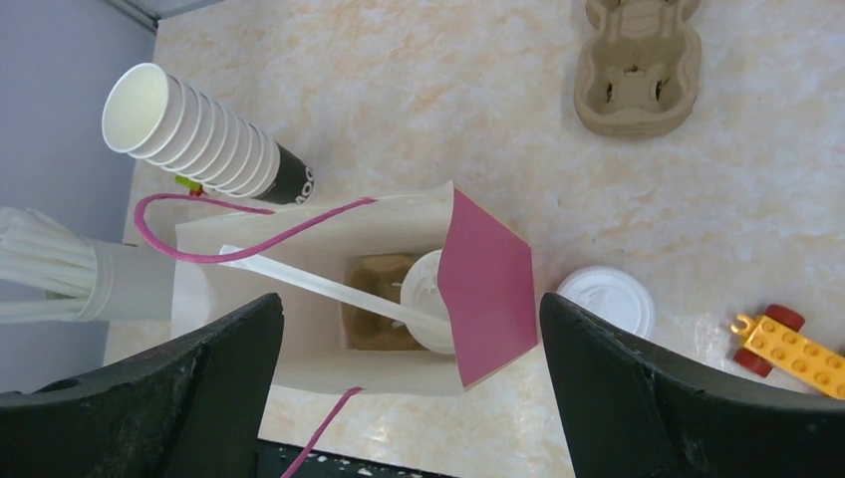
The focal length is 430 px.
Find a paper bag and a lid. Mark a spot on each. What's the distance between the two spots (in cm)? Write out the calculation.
Paper bag: pixel (415, 223), depth ≈ 33.2 cm
Lid: pixel (600, 288), depth ≈ 41.0 cm
Gap across the image ≈ 18.5 cm
Depth gap = 41.0 − 33.2 = 7.8 cm
Distance = √(gap across the image² + depth gap²) = √(18.5² + 7.8²) = 20.1 cm
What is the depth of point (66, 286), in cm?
52.9
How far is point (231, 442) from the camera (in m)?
0.106
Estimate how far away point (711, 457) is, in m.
0.063
